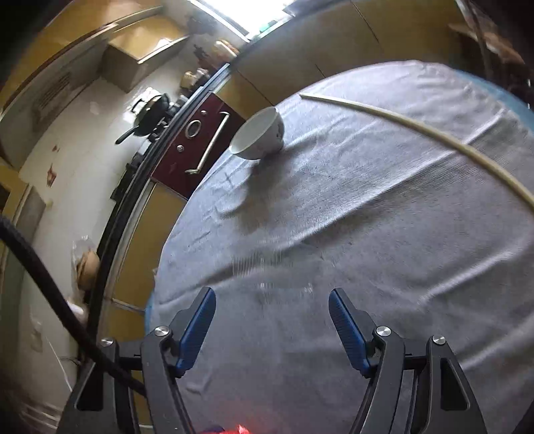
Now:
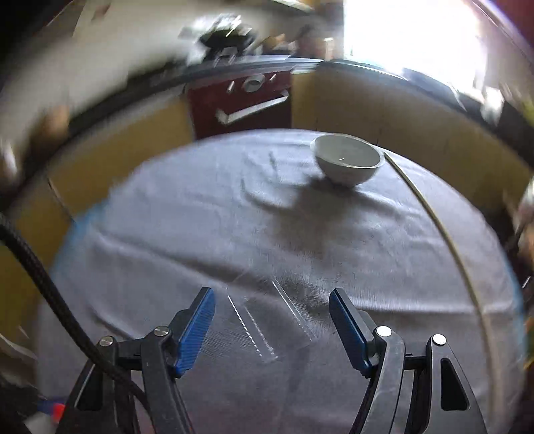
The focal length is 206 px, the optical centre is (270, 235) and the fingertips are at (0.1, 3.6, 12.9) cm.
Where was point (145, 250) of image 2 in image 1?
[183, 294]
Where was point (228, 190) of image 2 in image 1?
[210, 219]
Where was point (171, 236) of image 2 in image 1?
[191, 274]
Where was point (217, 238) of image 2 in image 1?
[213, 255]
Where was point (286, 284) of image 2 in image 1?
[255, 256]
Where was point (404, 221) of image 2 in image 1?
[329, 136]
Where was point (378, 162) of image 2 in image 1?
[274, 116]
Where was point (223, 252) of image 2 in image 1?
[217, 262]
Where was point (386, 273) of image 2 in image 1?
[323, 194]
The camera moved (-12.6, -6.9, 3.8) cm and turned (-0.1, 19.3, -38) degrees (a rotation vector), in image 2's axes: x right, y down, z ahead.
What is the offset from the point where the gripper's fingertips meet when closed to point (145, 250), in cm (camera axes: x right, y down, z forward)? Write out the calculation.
Match in image 1: (183, 294)
Lens distortion: large, but it mostly cancels out here
With the camera's turn undone = (183, 294) rotated by (0.1, -19.3, 38) degrees = (63, 199)
Parallax in x = 63 − 145 = -82 px
Pixels from centre = 63 − 270 = -207 px
Depth = (focal length × move right − pixels from centre × move ahead) ÷ parallax = (206 × (-12.6) − (-207) × 3.8) ÷ (-82) = (-2595.6 − (-786.6)) ÷ (-82) = -1809 ÷ (-82) = 22.1 cm
Right of the camera ≈ -15.6 cm
Down from the camera ≈ 1.8 cm
Offset = (right, down, depth) − fingertips = (-15.6, 1.8, 22.1) − (0.1, 3.6, 12.9) = (-15.7, -1.8, 9.2) cm
Would closing now pinch that exact spot? no
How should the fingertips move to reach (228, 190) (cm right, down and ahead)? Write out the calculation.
Match in image 1: (210, 219)
Lens distortion: small
With the camera's turn undone = (210, 219) rotated by (0.1, -19.3, 38) degrees = (157, 153)
Parallax in x = 157 − 228 = -71 px
Pixels from centre = 157 − 270 = -113 px
Depth = (focal length × move right − pixels from centre × move ahead) ÷ parallax = (206 × (-12.6) − (-113) × 3.8) ÷ (-71) = (-2595.6 − (-429.4)) ÷ (-71) = -2166.2 ÷ (-71) = 30.5 cm
Right of the camera ≈ -6.4 cm
Down from the camera ≈ -7.0 cm
Offset = (right, down, depth) − fingertips = (-6.4, -7.0, 30.5) − (0.1, 3.6, 12.9) = (-6.5, -10.6, 17.6) cm
Would closing now pinch that exact spot? no
